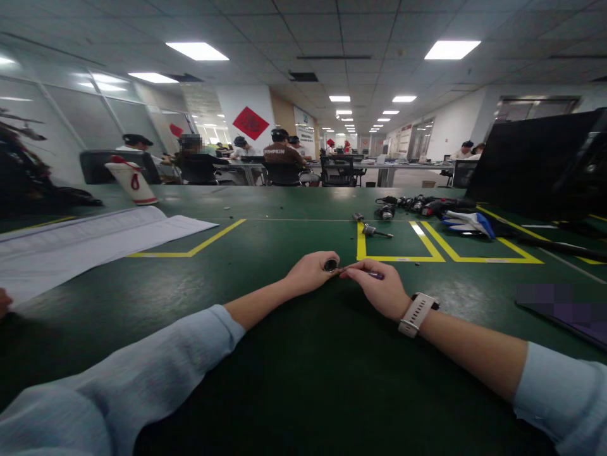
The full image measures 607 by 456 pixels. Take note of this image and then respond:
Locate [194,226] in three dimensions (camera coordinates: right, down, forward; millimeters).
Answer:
(-321, -7, 705)

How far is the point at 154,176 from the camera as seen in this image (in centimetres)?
259.3

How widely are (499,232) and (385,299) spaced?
1.759 ft

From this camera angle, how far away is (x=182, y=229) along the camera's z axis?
27.06 inches

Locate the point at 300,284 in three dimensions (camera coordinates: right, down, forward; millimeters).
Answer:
(-1, 117, 314)

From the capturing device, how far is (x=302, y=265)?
1.105 ft

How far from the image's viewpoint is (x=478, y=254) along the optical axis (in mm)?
380

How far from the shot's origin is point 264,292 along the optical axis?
297 millimetres

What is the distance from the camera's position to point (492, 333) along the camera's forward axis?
0.17 metres

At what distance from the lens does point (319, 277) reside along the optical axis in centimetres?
33.1

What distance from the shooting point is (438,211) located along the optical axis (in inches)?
25.01

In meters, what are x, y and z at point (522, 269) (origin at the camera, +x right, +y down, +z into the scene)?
(0.448, 0.116, 0.314)

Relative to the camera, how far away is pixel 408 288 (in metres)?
0.32
